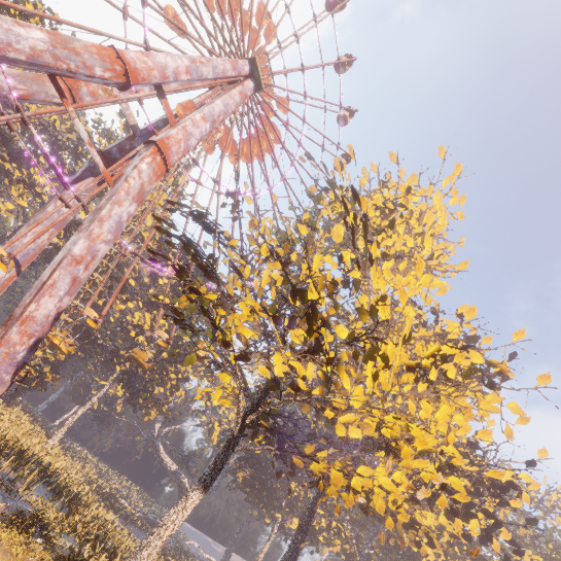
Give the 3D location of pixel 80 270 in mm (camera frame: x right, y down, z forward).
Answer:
(-9115, -443, 15015)

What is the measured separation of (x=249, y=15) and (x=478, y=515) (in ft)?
138

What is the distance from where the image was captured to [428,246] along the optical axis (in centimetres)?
872

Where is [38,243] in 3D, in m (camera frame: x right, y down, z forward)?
(-14.37, -2.17, 19.59)

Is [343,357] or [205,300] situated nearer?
[343,357]

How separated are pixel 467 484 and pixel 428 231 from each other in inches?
832

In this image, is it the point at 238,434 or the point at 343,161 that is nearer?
the point at 238,434

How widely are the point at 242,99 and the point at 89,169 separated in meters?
11.7

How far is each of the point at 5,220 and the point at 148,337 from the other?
30.1 m

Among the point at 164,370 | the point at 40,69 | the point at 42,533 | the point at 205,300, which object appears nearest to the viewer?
the point at 205,300

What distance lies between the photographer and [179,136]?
64.0 feet

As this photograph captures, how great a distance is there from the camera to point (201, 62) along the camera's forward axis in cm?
2071

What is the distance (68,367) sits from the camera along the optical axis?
5959 cm

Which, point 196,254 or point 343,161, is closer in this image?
point 196,254

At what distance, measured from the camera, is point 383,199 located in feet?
47.3

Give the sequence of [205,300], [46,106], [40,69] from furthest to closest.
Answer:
1. [46,106]
2. [40,69]
3. [205,300]

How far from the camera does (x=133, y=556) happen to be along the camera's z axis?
8842 millimetres

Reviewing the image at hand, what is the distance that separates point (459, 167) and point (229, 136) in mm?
17569

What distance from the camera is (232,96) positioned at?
76.9ft

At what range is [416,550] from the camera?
124 ft

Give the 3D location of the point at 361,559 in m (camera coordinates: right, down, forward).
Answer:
(10.53, 36.06, 41.06)

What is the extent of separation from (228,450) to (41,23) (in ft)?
98.9

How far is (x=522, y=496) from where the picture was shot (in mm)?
20999
